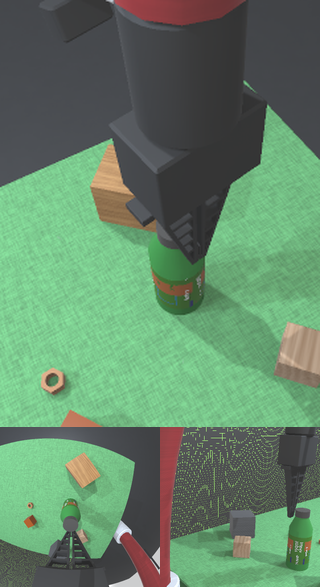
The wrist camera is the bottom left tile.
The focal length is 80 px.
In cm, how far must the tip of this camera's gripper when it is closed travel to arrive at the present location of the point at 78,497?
12.0

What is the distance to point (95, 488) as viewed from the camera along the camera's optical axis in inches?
10.25

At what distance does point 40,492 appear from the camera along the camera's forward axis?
0.801 ft

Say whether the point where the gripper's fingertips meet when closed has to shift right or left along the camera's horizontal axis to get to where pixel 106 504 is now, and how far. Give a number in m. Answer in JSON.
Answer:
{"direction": "right", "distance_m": 0.114}

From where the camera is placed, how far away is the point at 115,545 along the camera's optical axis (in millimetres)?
1478

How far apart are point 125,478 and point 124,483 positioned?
0.017 metres

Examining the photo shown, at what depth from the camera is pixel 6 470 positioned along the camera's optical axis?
0.194 metres

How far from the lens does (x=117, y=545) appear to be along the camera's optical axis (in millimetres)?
1492

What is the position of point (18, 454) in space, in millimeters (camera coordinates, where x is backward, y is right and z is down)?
(-184, -215, -190)

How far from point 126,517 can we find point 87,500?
1.301 m

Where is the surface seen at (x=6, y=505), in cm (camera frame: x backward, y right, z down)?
(-23.8, -30.1, -0.8)

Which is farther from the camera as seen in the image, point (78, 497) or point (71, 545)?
point (71, 545)

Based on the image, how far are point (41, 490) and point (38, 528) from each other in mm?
157

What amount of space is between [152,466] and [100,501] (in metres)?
1.719

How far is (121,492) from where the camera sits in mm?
276

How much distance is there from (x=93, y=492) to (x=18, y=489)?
0.270m

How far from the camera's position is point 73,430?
0.740 meters

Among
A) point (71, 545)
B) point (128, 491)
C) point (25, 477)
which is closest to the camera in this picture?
point (25, 477)

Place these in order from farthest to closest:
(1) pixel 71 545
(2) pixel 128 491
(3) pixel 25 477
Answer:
1. (1) pixel 71 545
2. (2) pixel 128 491
3. (3) pixel 25 477

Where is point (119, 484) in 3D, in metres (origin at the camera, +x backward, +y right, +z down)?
(-0.265, 0.144, -0.080)

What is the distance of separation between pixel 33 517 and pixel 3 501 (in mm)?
167

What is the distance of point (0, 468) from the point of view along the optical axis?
18.4 cm

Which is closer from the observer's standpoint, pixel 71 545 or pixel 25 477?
pixel 25 477

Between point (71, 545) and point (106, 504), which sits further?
point (71, 545)

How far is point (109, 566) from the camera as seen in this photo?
72.04 inches

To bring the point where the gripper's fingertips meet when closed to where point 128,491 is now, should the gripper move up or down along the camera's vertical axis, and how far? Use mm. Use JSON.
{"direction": "up", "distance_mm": 112}

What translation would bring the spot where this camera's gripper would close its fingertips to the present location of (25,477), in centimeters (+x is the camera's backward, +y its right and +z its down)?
(-3.9, -16.3, -15.4)
